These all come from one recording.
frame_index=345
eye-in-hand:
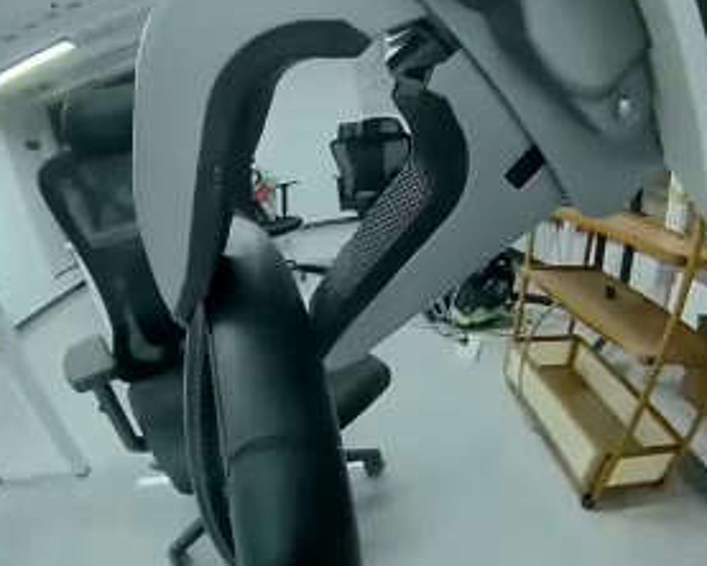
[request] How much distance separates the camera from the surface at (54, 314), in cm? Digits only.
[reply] 354.4
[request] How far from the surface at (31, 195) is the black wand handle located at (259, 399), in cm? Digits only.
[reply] 560.8
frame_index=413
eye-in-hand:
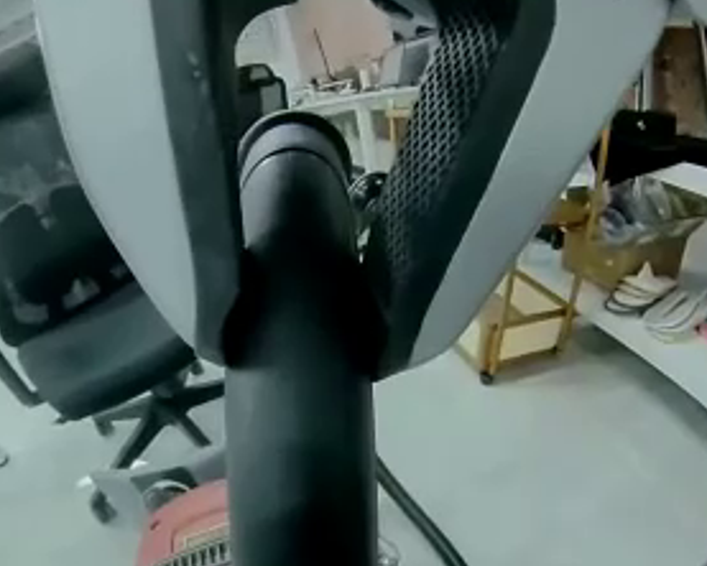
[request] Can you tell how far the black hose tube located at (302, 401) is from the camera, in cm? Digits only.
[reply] 7.2
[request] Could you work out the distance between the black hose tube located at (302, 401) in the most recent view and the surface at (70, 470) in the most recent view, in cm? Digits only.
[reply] 133.6
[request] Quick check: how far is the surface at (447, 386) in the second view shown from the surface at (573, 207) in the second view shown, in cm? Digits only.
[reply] 57.5
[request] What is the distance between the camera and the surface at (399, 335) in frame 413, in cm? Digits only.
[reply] 7.8
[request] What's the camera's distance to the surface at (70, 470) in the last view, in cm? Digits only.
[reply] 92.8
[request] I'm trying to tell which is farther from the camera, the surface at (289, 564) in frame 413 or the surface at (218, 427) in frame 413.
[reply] surface at (218, 427) in frame 413
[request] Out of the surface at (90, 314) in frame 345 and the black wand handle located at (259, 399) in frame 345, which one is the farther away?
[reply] surface at (90, 314) in frame 345
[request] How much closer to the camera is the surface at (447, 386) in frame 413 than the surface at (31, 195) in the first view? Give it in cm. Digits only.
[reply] 294.0
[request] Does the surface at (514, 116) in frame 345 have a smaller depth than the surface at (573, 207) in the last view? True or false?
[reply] true
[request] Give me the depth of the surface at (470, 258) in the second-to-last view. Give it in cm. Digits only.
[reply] 10.8
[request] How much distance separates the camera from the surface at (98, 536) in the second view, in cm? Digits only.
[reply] 70.1
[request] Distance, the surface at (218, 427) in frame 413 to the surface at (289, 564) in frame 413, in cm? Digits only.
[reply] 108.8
